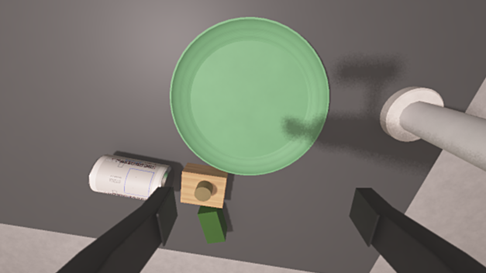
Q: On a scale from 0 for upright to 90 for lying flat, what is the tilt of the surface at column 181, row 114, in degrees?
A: roughly 58°
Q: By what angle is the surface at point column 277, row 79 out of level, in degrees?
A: roughly 0°
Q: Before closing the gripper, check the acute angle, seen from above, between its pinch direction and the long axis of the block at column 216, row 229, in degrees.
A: roughly 79°
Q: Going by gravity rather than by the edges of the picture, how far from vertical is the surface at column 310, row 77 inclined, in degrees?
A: roughly 63°
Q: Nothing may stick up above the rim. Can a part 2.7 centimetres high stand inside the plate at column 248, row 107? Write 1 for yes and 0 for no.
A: 0
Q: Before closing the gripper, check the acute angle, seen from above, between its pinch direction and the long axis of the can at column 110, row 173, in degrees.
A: roughly 11°
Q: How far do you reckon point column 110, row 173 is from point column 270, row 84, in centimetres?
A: roughly 30.0 centimetres
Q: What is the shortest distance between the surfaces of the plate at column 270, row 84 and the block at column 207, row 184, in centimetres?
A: roughly 0.5 centimetres
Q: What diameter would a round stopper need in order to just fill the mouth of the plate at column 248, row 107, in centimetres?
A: roughly 24.9 centimetres
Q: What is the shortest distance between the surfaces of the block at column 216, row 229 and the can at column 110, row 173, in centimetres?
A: roughly 6.4 centimetres
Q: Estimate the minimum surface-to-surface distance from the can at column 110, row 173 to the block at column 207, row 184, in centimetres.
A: roughly 2.1 centimetres
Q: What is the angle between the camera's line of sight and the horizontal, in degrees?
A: roughly 69°
